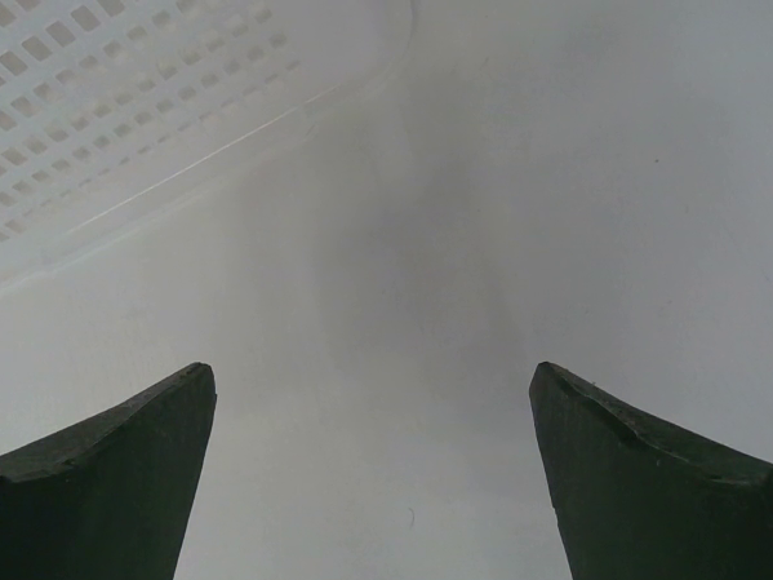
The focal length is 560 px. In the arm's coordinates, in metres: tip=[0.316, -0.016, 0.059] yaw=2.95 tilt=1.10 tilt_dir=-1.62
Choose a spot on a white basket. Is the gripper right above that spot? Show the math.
White basket: pixel (22, 110)
Going straight down, the gripper lands at: (417, 385)
Offset right in the image ≈ -0.139 m
Offset up in the image ≈ 0.101 m
Image right, in the arm's axes = (cos(yaw), sin(yaw)) = (cos(2.95), sin(2.95)) = (-0.982, 0.190)
Image up, in the arm's axes = (-sin(yaw), cos(yaw)) = (-0.190, -0.982)
Move = offset right · image right + offset up · image up = -0.139 · (-0.982, 0.190) + 0.101 · (-0.190, -0.982) = (0.117, -0.126) m
Target = tip + move = (0.316, -0.016) + (0.117, -0.126) = (0.433, -0.142) m
Distance to move = √(0.117² + (-0.126)²) = 0.172 m
Lined up (within 0.02 m)? 0.172 ≥ 0.02, so no
